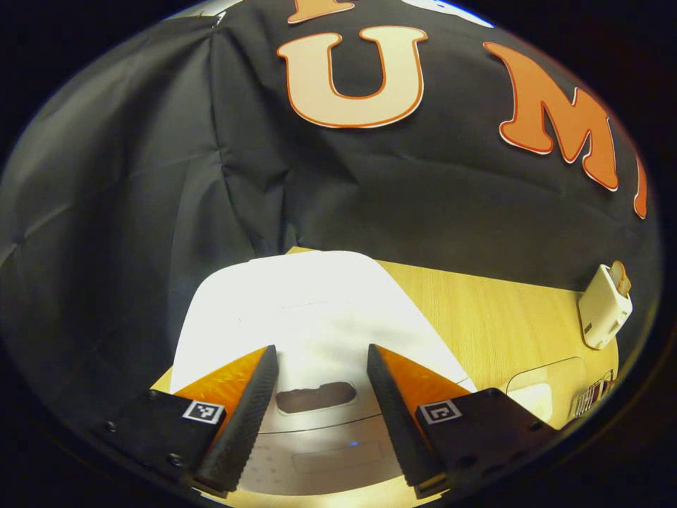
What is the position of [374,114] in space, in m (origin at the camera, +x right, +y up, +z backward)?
(0.056, 0.224, -0.261)

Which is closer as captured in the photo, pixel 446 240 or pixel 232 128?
pixel 446 240

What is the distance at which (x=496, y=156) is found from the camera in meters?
0.22

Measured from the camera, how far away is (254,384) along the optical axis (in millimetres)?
98

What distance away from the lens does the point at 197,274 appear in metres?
0.49

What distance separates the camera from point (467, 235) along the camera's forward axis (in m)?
0.32

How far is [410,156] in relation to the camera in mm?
280

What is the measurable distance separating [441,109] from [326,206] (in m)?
0.28

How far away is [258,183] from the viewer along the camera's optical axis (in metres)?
0.45

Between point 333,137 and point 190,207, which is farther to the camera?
point 190,207

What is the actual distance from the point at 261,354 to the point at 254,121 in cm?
49.2

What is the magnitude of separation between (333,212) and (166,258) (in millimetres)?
411

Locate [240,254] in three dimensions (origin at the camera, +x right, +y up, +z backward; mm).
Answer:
(-256, 0, -550)

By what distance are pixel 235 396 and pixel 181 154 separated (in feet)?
1.81

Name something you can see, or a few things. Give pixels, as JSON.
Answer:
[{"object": "clear container", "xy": [547, 381]}, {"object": "white rice cooker", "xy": [307, 310]}, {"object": "toaster", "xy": [604, 307]}]

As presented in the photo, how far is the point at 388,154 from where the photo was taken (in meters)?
0.29

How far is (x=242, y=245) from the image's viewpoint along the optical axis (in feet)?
1.77

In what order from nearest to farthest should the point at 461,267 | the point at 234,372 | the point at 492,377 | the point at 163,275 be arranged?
1. the point at 234,372
2. the point at 492,377
3. the point at 461,267
4. the point at 163,275
